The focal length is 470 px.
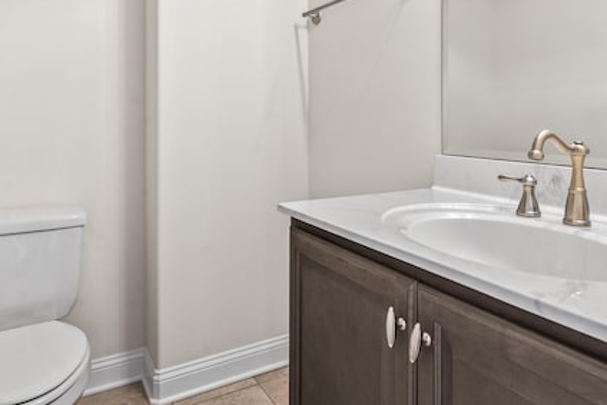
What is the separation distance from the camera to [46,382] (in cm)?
130

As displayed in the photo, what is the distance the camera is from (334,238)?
3.38 ft

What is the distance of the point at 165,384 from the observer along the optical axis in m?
1.90

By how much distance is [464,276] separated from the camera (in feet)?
2.21

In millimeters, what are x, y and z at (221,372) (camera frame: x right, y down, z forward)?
(-338, 703, 2028)

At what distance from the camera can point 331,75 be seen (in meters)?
1.90

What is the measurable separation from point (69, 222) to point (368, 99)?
3.86 feet

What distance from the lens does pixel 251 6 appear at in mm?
1905

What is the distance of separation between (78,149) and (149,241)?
1.52 feet

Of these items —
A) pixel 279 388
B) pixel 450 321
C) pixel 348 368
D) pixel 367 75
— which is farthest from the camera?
pixel 279 388

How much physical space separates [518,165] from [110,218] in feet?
5.18

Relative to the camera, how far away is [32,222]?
5.46ft

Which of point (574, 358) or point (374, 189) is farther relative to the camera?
point (374, 189)

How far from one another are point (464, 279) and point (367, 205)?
0.53 meters

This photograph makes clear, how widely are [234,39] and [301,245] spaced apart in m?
1.11

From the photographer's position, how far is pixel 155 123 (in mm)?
1789

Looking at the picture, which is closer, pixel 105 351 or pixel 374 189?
pixel 374 189

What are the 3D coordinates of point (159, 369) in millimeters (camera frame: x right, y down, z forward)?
(-552, 642, 1895)

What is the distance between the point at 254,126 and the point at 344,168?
0.43 m

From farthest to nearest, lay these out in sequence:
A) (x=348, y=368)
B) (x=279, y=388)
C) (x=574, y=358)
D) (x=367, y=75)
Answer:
(x=279, y=388)
(x=367, y=75)
(x=348, y=368)
(x=574, y=358)

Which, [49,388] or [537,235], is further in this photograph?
[49,388]

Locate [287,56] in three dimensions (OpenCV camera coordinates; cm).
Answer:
(-7, -65, 202)

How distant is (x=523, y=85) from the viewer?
1223mm
